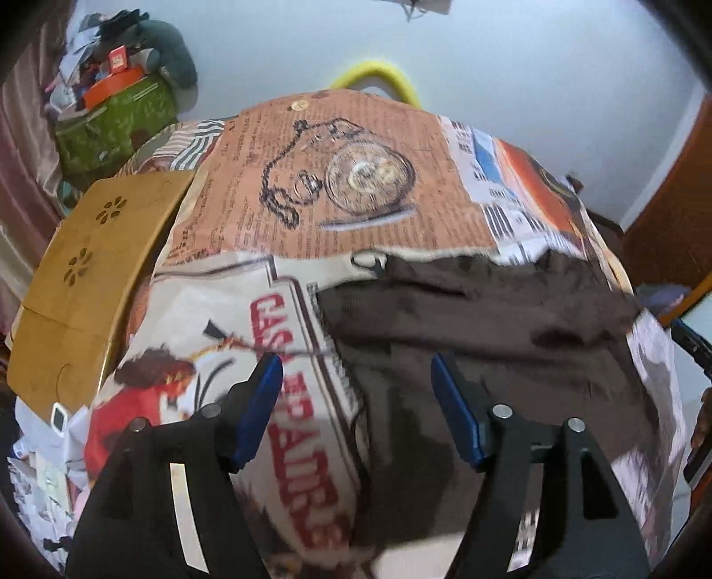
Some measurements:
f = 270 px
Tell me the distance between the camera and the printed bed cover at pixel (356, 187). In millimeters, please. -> About 370 mm.
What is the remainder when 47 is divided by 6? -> The remainder when 47 is divided by 6 is 5.
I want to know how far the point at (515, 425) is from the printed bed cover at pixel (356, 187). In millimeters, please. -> About 360 mm.
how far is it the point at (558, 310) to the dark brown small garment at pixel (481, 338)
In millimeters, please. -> About 110 mm.
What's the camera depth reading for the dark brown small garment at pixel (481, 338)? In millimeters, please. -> About 206 mm.
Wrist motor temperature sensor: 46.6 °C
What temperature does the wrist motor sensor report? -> The wrist motor sensor reports a temperature of 46.6 °C.
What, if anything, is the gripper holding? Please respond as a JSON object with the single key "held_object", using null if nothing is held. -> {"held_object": null}
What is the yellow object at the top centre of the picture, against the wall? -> It is a curved, yellow, arch-shaped object.
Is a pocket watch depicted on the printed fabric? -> Yes, a pocket watch is depicted on the printed fabric.
